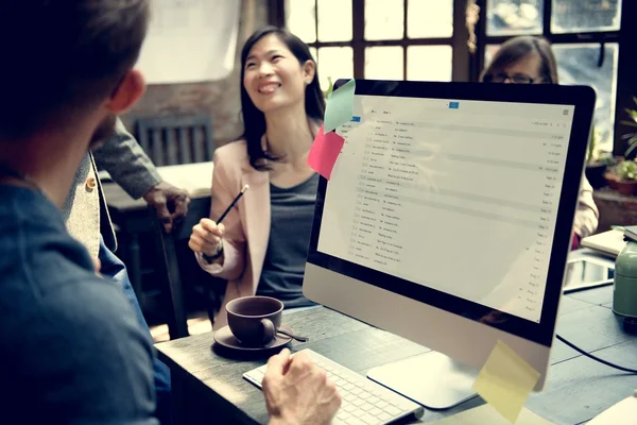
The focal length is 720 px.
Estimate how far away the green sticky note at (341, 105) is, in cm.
119.7
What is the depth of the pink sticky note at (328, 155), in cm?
121.0
